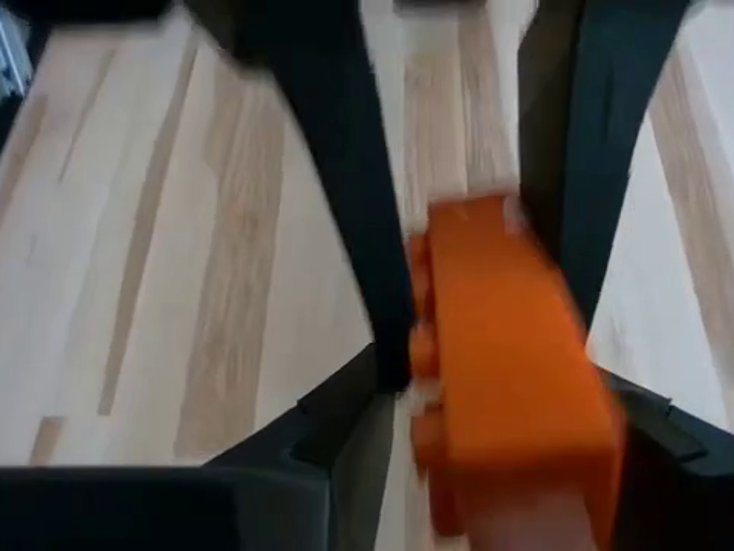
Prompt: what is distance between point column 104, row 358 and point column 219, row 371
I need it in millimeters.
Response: 77mm

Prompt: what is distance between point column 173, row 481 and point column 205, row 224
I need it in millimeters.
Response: 339mm

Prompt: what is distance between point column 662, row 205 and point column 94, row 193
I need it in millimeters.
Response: 399mm

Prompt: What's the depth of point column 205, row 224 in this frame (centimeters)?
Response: 35.6cm

